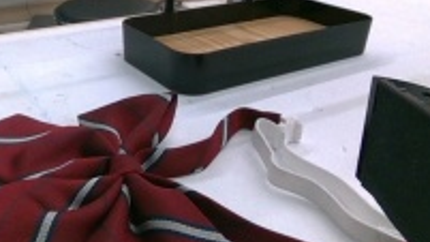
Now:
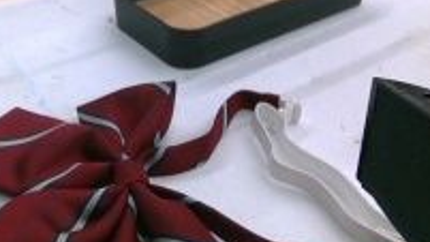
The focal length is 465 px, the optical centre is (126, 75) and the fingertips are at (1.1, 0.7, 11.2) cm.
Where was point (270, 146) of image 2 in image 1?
[269, 154]
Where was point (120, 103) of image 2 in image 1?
[121, 110]
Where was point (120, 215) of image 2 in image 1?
[113, 200]
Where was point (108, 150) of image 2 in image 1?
[105, 147]
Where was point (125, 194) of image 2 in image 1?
[119, 182]
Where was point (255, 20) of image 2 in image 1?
[259, 55]
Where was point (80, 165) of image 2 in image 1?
[76, 161]
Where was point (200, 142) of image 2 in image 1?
[199, 147]
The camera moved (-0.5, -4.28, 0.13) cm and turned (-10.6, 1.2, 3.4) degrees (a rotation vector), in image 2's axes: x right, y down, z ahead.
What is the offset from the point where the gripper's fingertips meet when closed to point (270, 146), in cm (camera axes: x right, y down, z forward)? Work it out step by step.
Match in image 1: (269, 154)
Lens distortion: small
Corrected for the turn = (269, 154) rotated by (10.6, -1.2, -3.4) degrees = (259, 59)
Disparity in y = 59 - 146 = -87 px
Pixels from centre = 59 - 75 = -16 px
Depth = (focal length * move down - pixels from centre * move ahead) / disparity = (465 * (-4.28) - (-16) * 0.13) / (-87) = (-1990.2 - (-2.08)) / (-87) = -1988.12 / (-87) = 22.9 cm
Right of the camera = (x - centre x) * depth / focal length = (270 - 126) * 22.9 / 465 = 7.1 cm
Down from the camera = (y - centre y) * depth / focal length = (146 - 75) * 22.9 / 465 = 3.5 cm
From the fingertips = (right, down, depth) - fingertips = (7.1, 3.5, 22.9) - (1.1, 0.7, 11.2) = (6.0, 2.8, 11.7) cm
Would the fingertips close on that exact spot? no
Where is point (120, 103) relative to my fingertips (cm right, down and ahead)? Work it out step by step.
Match in image 1: (121, 110)
Lens distortion: small
Corrected for the turn = (121, 110) rotated by (10.6, -1.2, -3.4) degrees = (111, 24)
Disparity in y = 24 - 103 = -79 px
Pixels from centre = 24 - 75 = -51 px
Depth = (focal length * move down - pixels from centre * move ahead) / disparity = (465 * (-4.28) - (-51) * 0.13) / (-79) = (-1990.2 - (-6.63)) / (-79) = -1983.57 / (-79) = 25.1 cm
Right of the camera = (x - centre x) * depth / focal length = (120 - 126) * 25.1 / 465 = -0.3 cm
Down from the camera = (y - centre y) * depth / focal length = (103 - 75) * 25.1 / 465 = 1.5 cm
From the fingertips = (right, down, depth) - fingertips = (-0.3, 1.5, 25.1) - (1.1, 0.7, 11.2) = (-1.4, 0.8, 13.9) cm
Would the fingertips close on that exact spot? no
